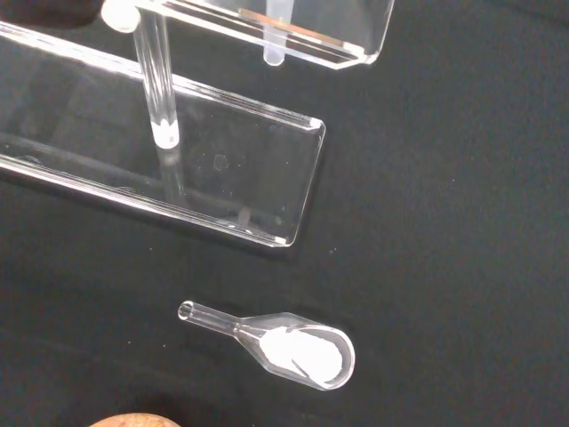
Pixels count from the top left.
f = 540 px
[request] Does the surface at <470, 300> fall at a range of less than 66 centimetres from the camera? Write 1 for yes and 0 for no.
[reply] 1
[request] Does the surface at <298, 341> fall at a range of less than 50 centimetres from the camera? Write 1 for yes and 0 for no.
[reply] 1
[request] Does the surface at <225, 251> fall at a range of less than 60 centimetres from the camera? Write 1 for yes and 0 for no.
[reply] 1
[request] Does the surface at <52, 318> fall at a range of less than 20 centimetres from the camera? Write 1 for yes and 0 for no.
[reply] 0
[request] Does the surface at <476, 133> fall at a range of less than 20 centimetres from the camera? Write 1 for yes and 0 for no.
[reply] 0
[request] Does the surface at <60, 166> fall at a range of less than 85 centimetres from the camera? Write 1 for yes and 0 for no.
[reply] 1
